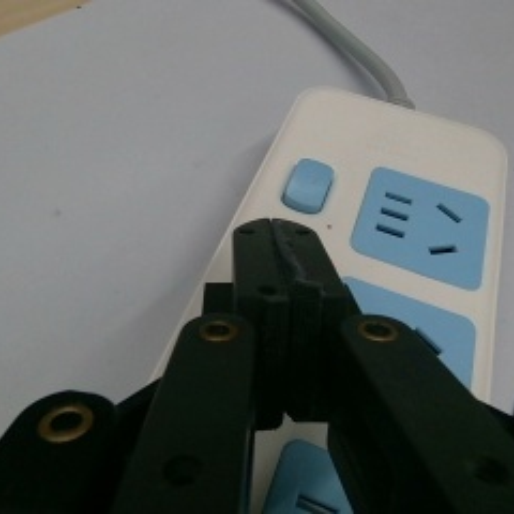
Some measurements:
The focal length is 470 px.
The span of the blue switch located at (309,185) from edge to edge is 1.1 cm.
